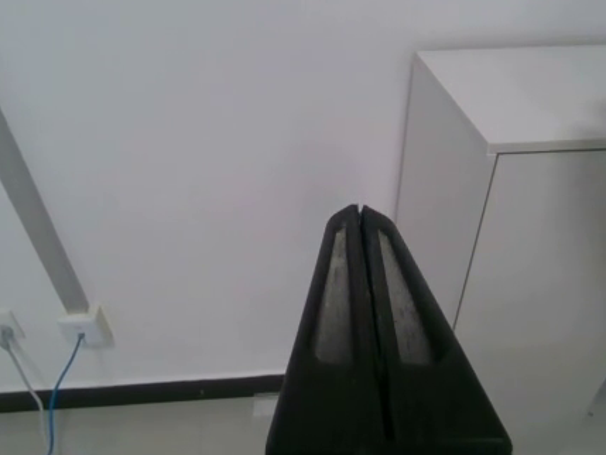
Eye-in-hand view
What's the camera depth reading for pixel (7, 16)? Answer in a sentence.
It's 0.639 metres away.
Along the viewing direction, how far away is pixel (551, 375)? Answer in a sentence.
Its depth is about 0.695 metres.
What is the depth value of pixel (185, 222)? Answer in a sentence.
That's 0.835 metres.
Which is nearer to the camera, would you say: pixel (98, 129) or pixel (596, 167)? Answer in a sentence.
It's pixel (596, 167).
